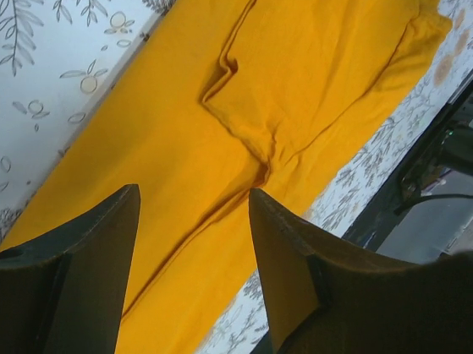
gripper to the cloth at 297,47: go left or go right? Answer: right
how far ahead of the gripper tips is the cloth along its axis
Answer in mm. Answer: 112
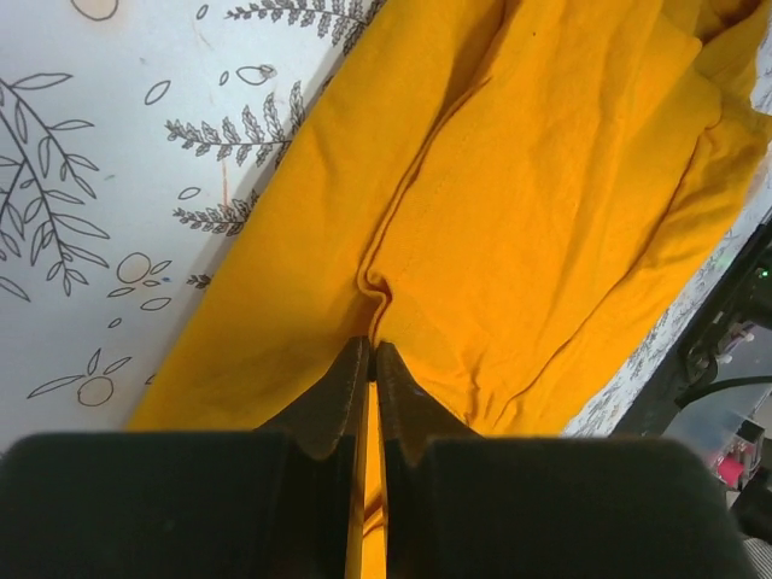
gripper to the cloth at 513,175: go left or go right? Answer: right
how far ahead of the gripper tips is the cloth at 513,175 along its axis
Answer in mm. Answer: 57
